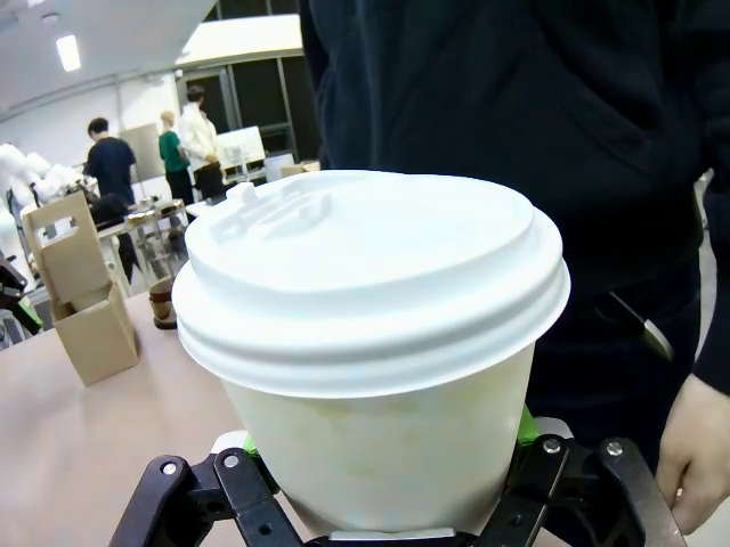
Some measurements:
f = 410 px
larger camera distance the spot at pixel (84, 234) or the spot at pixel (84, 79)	spot at pixel (84, 79)
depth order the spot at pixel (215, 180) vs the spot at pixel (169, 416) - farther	spot at pixel (215, 180)
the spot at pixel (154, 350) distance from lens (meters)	0.49
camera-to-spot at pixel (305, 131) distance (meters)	6.76
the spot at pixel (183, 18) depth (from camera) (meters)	3.44
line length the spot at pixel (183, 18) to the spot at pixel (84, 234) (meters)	4.31
